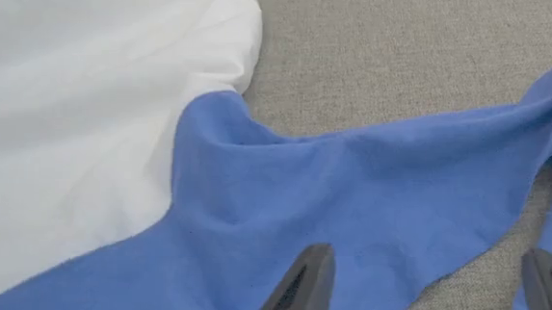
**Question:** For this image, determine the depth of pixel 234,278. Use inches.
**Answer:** About 6.9in.

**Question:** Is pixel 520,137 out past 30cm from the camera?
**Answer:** no

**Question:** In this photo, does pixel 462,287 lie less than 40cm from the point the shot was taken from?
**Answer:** yes

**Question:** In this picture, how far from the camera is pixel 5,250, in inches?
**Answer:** Maybe 8.3in.

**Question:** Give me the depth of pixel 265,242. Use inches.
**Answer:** The camera is 7.0in from pixel 265,242.

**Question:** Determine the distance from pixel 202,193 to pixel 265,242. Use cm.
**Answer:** Close to 3.2cm.

